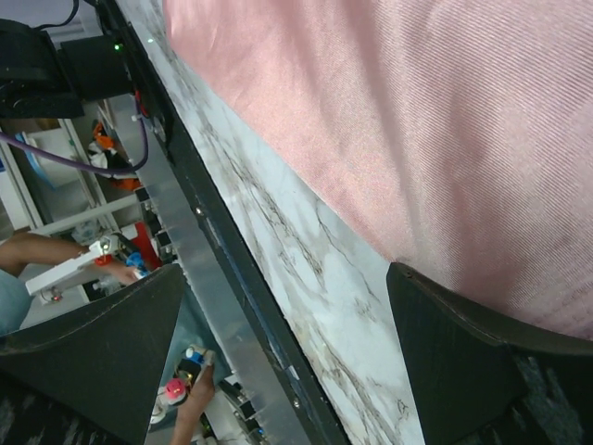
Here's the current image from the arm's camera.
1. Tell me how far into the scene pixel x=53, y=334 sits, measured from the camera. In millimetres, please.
80
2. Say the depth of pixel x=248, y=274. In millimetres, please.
375
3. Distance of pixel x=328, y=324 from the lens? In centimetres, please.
24.0
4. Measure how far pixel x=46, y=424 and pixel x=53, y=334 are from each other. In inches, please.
0.7
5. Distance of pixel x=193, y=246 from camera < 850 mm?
Yes.
